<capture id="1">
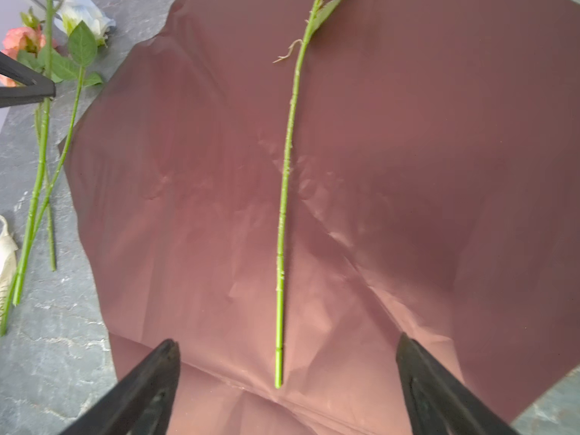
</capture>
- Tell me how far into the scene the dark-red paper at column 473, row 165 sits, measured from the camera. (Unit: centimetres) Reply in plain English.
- Seen from the camera, the dark-red paper at column 473, row 165 lies at a depth of 20.7 centimeters.
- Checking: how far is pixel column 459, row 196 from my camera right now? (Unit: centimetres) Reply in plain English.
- In this image, the depth of pixel column 459, row 196 is roughly 20.6 centimeters.
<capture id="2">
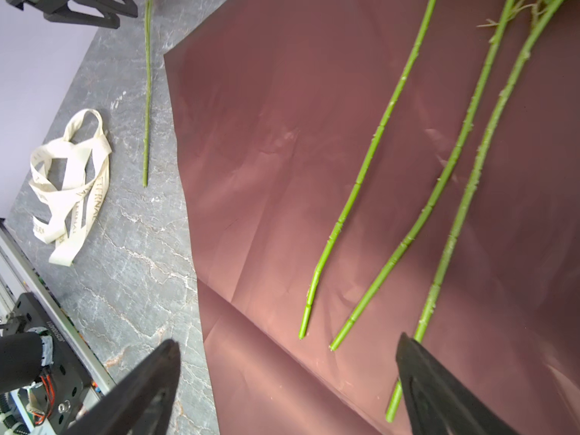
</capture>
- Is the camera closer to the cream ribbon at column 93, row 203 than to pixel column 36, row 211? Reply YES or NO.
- YES
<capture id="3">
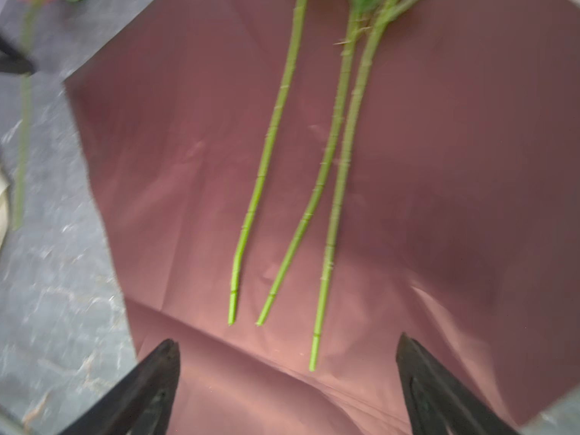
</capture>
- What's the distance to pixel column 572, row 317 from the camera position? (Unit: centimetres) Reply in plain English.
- Measured from the camera, pixel column 572, row 317 is 20.2 centimeters away.
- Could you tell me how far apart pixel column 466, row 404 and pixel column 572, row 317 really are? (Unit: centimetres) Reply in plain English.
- distance from pixel column 466, row 404 to pixel column 572, row 317 is roughly 22.2 centimeters
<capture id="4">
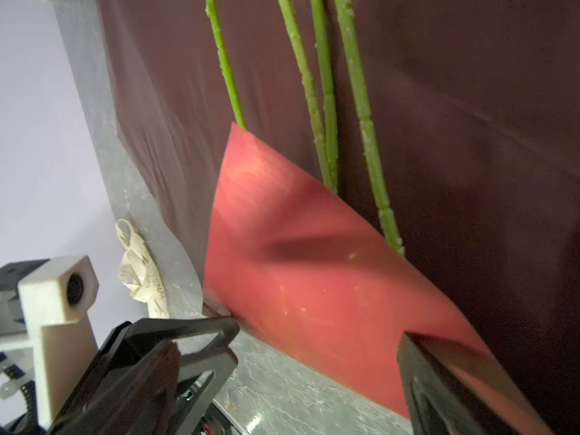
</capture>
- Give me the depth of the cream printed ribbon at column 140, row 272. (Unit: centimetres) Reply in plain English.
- From the viewpoint of this photo, the cream printed ribbon at column 140, row 272 is 46.6 centimeters away.
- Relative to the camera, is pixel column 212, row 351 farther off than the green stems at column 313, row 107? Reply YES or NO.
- YES
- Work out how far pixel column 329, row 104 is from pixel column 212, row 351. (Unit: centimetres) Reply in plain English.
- The distance from pixel column 329, row 104 to pixel column 212, row 351 is 15.1 centimeters.
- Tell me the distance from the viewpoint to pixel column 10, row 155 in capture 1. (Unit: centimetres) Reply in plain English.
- From the lens, pixel column 10, row 155 in capture 1 is about 45.8 centimeters away.
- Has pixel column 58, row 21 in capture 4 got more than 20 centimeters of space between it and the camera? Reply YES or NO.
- YES
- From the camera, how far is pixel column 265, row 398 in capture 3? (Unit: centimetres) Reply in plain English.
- The z-distance from the camera to pixel column 265, row 398 in capture 3 is 23.6 centimeters.
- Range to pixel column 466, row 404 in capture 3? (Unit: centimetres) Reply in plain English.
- The scene depth at pixel column 466, row 404 in capture 3 is 6.6 centimeters.
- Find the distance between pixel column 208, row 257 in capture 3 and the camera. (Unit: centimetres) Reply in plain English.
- Pixel column 208, row 257 in capture 3 is at a depth of 26.9 centimeters.
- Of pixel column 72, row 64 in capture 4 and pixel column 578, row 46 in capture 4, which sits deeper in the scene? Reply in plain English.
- Of pixel column 72, row 64 in capture 4 and pixel column 578, row 46 in capture 4, the more distant from the viewpoint is pixel column 72, row 64 in capture 4.
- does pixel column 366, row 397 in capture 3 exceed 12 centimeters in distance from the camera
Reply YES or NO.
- YES
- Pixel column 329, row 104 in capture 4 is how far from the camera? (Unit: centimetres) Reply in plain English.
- The camera sees pixel column 329, row 104 in capture 4 at a depth of 12.1 centimeters.
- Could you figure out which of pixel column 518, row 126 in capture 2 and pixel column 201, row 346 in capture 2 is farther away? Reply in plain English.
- Seen from the camera, of pixel column 518, row 126 in capture 2 and pixel column 201, row 346 in capture 2 the further one is pixel column 201, row 346 in capture 2.
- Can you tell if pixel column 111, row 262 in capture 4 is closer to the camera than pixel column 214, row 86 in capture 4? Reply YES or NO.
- NO
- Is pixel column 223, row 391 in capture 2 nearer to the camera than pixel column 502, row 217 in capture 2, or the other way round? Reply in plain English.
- Of pixel column 223, row 391 in capture 2 and pixel column 502, row 217 in capture 2, the one nearer the lens is pixel column 502, row 217 in capture 2.
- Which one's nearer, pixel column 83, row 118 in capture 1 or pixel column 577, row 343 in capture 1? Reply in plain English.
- Looking at pixel column 83, row 118 in capture 1 and pixel column 577, row 343 in capture 1, what sits nearer the lens is pixel column 577, row 343 in capture 1.
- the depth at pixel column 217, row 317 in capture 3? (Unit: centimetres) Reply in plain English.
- By my estimate, pixel column 217, row 317 in capture 3 is 25.6 centimeters from the camera.
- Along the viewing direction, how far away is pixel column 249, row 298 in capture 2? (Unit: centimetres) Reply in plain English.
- Measured from the camera, pixel column 249, row 298 in capture 2 is 25.8 centimeters away.
